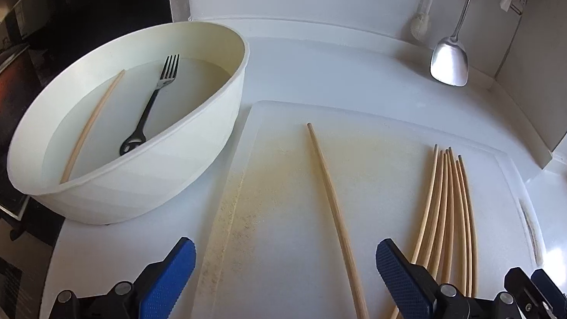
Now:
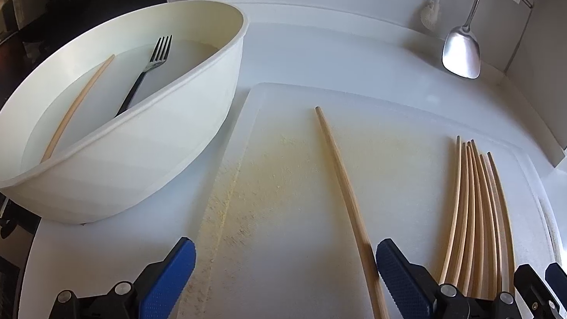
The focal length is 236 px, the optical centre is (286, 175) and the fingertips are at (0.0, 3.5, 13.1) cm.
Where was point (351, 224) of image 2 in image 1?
[335, 225]
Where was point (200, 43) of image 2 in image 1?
[205, 62]
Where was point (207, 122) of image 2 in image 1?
[217, 139]
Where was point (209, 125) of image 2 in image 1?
[219, 141]
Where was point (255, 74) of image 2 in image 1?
[256, 91]
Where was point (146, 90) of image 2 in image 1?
[159, 107]
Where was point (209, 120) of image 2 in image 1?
[218, 137]
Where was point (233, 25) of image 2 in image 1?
[235, 49]
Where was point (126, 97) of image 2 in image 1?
[142, 114]
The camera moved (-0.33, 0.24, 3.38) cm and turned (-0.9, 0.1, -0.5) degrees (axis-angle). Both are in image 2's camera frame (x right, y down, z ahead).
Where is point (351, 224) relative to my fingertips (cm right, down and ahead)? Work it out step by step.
Same point in image 1: (335, 225)
Lens distortion: small
With the camera's turn undone = (335, 225) rotated by (0.9, -0.1, 0.5) degrees = (334, 222)
Disparity in x = 334 - 351 = -17 px
Pixels from centre = 334 - 286 = 48 px
Depth = (focal length × move right - pixels from centre × move ahead) / disparity = (236 × (-0.33) - 48 × 3.38) / (-17) = (-77.88 - 162.24) / (-17) = -240.12 / (-17) = 14.1 cm
Right of the camera ≈ 4.1 cm
Down from the camera ≈ 3.1 cm
From the fingertips = (right, down, depth) - fingertips = (4.1, 3.1, 14.1) - (0.0, 3.5, 13.1) = (4.1, -0.4, 1.0) cm
Would the fingertips close on that exact spot? maybe
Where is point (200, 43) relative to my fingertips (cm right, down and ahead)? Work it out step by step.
Same point in image 1: (205, 62)
Lens distortion: too large to triangulate
Depth by eye ≈ 23.8 cm
Right of the camera ≈ -10.3 cm
Down from the camera ≈ -15.8 cm
From the fingertips = (right, down, depth) - fingertips = (-10.3, -15.8, 23.8) - (0.0, 3.5, 13.1) = (-10.3, -19.3, 10.7) cm
Would the fingertips close on that exact spot? no
